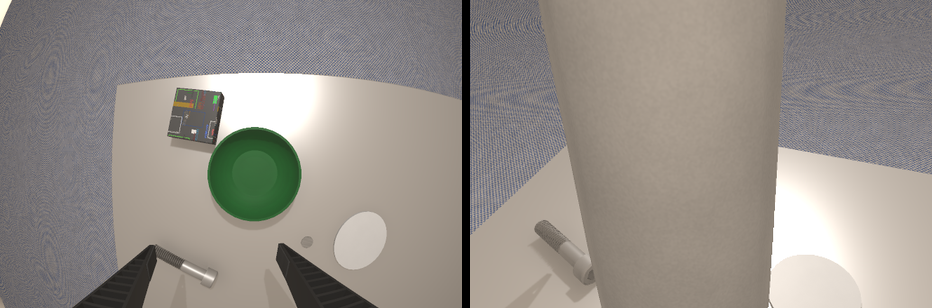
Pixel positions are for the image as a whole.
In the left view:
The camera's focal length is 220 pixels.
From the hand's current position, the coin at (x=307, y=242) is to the right.
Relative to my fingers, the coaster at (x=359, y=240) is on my right.
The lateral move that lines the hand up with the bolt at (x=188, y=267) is 3.8cm left.
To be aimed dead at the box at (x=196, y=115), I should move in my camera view up.
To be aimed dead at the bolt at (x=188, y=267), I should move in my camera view down.
